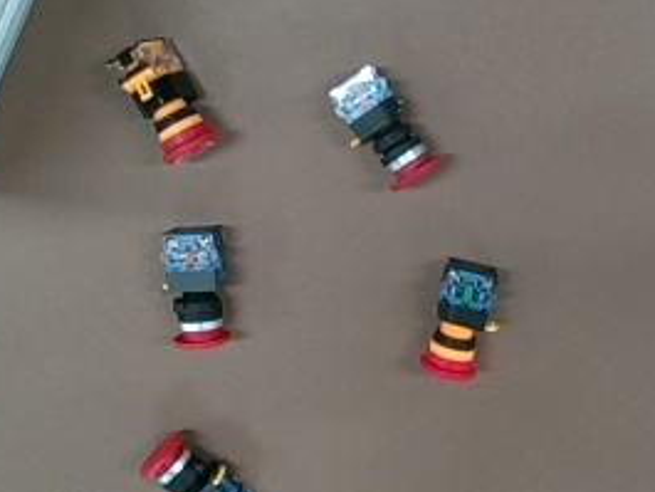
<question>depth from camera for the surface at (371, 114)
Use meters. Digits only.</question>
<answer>0.594</answer>
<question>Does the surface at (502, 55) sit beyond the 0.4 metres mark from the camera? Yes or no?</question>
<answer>yes</answer>
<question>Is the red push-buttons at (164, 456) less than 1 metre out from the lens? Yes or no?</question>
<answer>yes</answer>
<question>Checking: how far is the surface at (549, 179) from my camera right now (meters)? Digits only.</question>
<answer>0.616</answer>
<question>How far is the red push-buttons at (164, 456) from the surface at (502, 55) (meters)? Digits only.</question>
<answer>0.353</answer>
